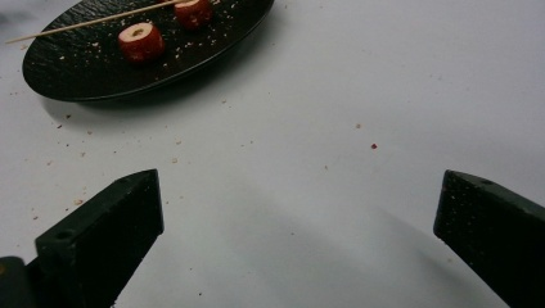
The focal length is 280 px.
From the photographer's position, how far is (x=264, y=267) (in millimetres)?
114

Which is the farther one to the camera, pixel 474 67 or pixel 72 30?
pixel 72 30

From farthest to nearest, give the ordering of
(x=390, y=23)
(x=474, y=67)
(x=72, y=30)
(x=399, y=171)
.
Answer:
(x=72, y=30), (x=390, y=23), (x=474, y=67), (x=399, y=171)

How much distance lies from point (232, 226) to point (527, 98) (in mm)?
161

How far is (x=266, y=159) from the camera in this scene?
14.7 cm

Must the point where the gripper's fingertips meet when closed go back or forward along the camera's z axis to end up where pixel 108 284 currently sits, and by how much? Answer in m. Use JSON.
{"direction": "back", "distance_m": 0.050}

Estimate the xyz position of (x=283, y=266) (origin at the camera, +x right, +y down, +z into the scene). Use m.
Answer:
(0.005, 0.046, 0.113)

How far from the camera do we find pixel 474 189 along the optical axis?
73mm

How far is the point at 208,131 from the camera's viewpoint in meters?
0.167

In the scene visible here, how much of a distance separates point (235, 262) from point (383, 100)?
4.57 inches

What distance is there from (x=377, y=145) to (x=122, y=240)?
0.118 m

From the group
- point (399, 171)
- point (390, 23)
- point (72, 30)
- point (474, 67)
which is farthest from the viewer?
point (72, 30)

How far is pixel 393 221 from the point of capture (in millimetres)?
116

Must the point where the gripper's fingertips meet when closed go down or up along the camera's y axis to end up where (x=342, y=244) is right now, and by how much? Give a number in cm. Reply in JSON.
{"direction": "down", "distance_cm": 3.1}

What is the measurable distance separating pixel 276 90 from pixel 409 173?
93mm

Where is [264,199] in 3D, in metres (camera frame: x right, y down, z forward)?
(-0.004, 0.022, 0.133)

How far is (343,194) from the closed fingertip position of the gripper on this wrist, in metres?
0.031

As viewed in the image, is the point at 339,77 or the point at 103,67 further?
the point at 103,67

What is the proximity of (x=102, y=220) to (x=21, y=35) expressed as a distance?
37.7cm

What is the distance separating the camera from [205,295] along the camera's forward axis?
111 millimetres

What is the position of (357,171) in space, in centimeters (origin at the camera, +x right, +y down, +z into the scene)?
(4.1, 0.8, 13.3)

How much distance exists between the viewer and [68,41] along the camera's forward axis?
9.53 inches

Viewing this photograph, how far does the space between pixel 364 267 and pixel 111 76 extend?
8.07 inches

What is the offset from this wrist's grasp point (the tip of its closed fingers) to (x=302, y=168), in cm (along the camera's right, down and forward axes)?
(0.7, 0.1, 2.7)

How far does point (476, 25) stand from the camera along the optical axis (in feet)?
0.597

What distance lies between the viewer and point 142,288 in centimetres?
11.8

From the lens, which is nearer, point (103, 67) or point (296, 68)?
point (296, 68)
